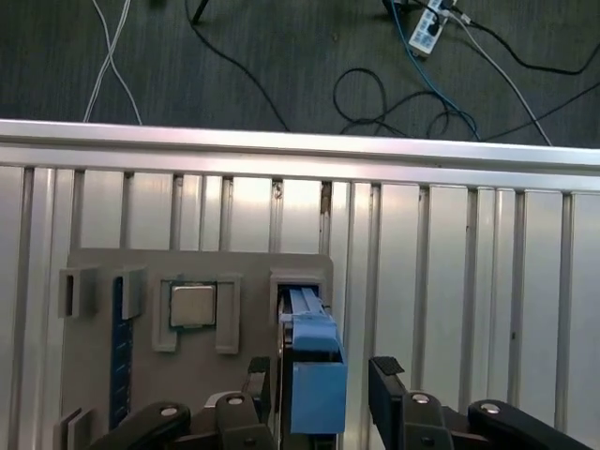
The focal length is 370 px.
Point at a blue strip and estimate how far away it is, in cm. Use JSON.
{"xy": [116, 362], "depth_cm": 26.5}
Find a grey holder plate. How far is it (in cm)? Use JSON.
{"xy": [103, 273], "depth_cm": 28.6}
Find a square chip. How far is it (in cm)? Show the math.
Location: (191, 306)
Edge pixels: (171, 305), (215, 305)
Size in pixels = 215 - 171 = 44 px
Actual size ≈ 3.2 cm
Depth = focal length × actual size / size in pixels = 370 × 3.2 / 44 = 26.9 cm
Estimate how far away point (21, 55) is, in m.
1.15
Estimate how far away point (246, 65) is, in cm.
115.4
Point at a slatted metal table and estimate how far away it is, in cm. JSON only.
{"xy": [470, 280], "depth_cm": 30.5}
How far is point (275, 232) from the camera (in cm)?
30.3
